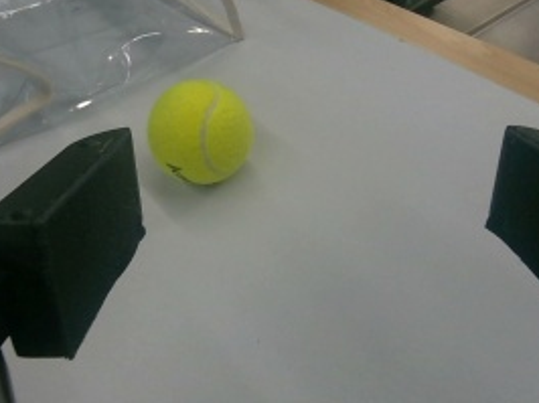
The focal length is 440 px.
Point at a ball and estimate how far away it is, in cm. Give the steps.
Pixel: (201, 132)
Edge pixels: (152, 107), (248, 155)
Span in the image = sqrt((248 - 152)^2 + (155 - 107)^2) = 107 px
Real span: about 6.6 cm
Depth = focal length * real span / span in the image = 440 * 6.6 / 107 = 27.1 cm
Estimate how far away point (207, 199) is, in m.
0.29
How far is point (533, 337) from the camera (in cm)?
22.4
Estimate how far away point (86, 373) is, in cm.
20.9
